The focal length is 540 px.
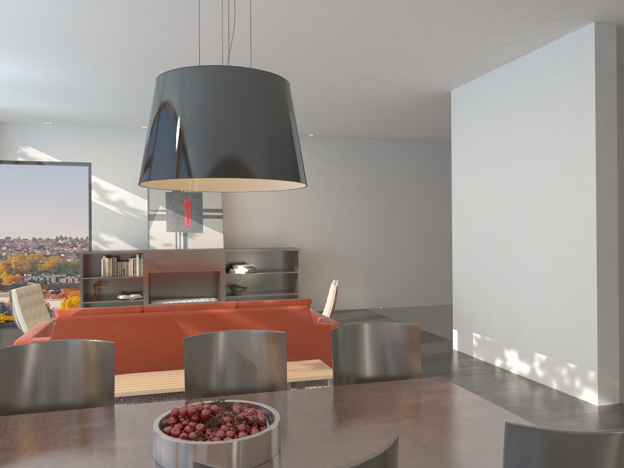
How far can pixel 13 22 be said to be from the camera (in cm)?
436

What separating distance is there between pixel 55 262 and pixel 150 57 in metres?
4.74

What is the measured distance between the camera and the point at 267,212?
9.50 metres

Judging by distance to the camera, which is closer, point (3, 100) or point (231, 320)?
point (231, 320)

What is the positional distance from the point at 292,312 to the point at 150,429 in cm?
264

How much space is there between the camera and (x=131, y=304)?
8719 millimetres

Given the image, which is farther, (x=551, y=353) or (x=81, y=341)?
(x=551, y=353)

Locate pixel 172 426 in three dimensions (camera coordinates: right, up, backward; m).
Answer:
(-0.47, -0.67, -1.83)

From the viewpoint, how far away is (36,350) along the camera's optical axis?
7.75ft

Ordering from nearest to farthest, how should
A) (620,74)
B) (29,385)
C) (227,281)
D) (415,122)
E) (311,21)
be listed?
(29,385)
(311,21)
(620,74)
(415,122)
(227,281)

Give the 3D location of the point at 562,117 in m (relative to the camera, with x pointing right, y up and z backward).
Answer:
(2.22, 0.99, -4.78)

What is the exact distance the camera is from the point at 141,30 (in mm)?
4545

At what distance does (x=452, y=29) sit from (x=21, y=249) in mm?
7238

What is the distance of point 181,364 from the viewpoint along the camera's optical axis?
4.44m

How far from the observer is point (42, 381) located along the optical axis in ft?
7.73

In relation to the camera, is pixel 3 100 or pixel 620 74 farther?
pixel 3 100

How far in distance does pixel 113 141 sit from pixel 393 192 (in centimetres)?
503

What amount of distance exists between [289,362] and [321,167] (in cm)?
574

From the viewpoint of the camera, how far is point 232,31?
4601 millimetres

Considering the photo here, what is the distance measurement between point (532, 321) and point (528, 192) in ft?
4.07

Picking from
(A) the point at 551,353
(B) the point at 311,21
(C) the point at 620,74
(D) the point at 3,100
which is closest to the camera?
(B) the point at 311,21

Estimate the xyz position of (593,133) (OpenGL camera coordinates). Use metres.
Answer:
(2.32, 0.79, -4.44)

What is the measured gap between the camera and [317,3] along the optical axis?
4036mm
